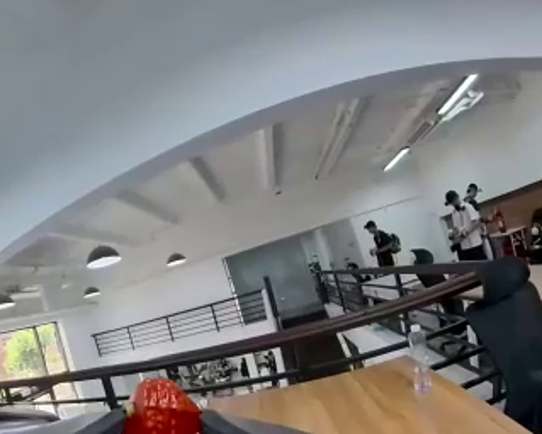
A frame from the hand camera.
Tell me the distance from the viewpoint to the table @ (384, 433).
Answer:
61.6cm
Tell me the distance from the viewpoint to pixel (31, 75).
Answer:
153.2cm
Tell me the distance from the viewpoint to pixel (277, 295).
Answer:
642.3cm
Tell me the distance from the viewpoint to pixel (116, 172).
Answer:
130.4cm
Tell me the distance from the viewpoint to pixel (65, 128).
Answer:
143.8cm
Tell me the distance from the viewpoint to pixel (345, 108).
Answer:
427.5cm
